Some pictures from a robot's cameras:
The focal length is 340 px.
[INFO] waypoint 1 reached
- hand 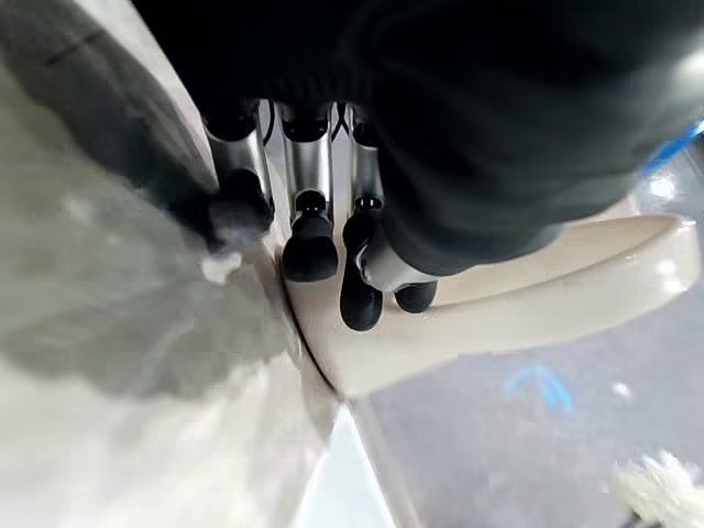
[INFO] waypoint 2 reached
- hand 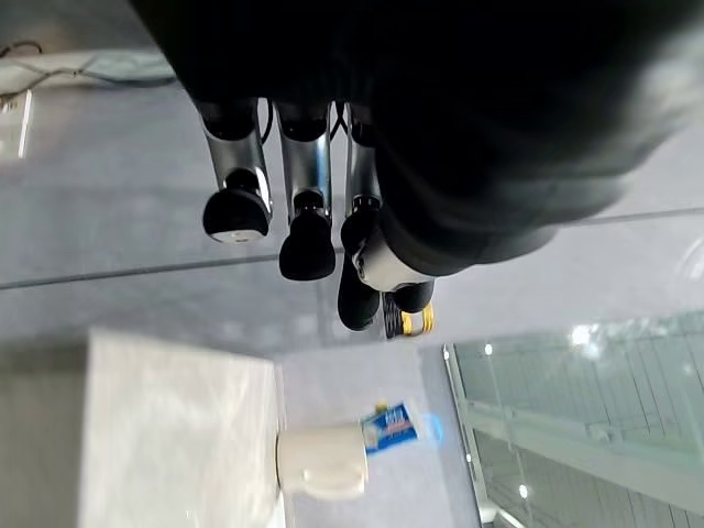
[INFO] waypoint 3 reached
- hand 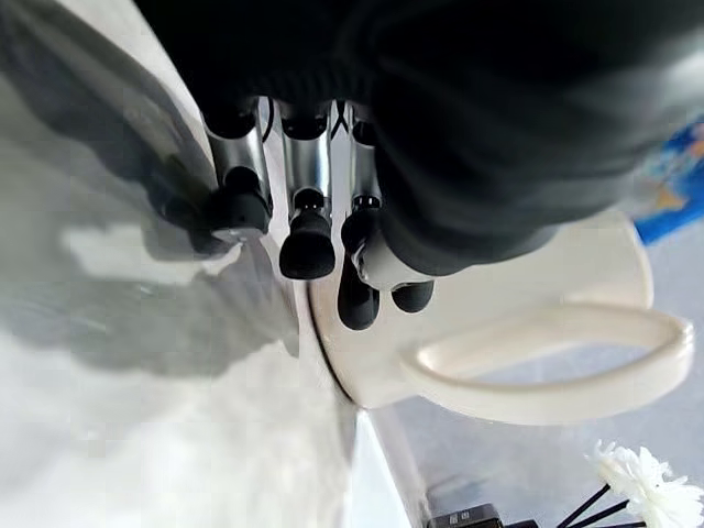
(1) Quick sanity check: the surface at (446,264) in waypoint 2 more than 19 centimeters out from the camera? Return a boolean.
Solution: false
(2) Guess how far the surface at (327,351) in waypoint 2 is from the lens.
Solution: 63.0 centimeters
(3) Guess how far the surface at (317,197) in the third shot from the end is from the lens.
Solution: 14.8 centimeters
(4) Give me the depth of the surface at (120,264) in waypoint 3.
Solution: 7.5 centimeters
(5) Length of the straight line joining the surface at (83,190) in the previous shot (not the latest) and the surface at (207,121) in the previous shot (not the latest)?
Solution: 72.5 centimeters
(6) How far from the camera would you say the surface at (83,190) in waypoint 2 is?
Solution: 65.7 centimeters
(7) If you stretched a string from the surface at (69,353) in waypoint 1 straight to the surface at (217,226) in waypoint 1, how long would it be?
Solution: 6.6 centimeters
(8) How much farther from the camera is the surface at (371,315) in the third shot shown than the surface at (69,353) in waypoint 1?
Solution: 9.0 centimeters
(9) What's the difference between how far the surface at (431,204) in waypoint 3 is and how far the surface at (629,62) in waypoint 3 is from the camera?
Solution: 3.0 centimeters
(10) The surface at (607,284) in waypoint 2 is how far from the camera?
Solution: 72.6 centimeters
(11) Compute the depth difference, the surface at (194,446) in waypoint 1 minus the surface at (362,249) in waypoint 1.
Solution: -4.3 centimeters
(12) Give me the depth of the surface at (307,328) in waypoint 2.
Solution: 63.7 centimeters
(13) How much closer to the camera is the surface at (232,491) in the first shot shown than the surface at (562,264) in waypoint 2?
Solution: 63.9 centimeters
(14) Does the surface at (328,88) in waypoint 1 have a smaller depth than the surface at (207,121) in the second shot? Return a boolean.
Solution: true
